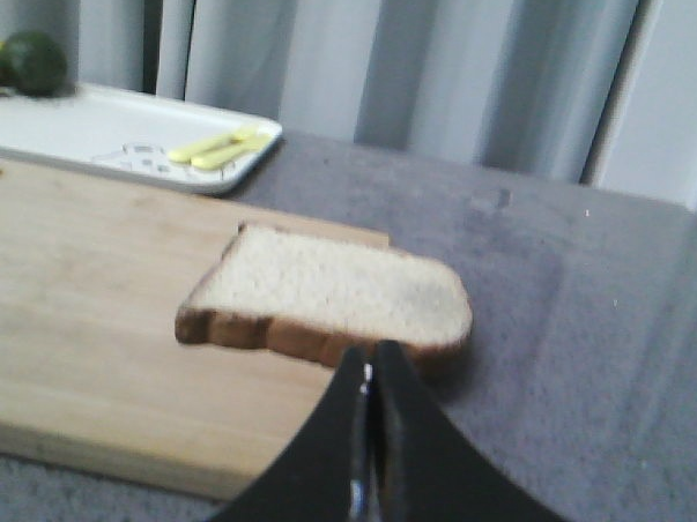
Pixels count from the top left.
Turning the camera which way, right or left, would fail to move the wooden cutting board @ [104, 395] toward the centre of the frame?
=> right
Which half of the photo should I crop off to remove the part of the wooden cutting board @ [104, 395], left or right?
=> left
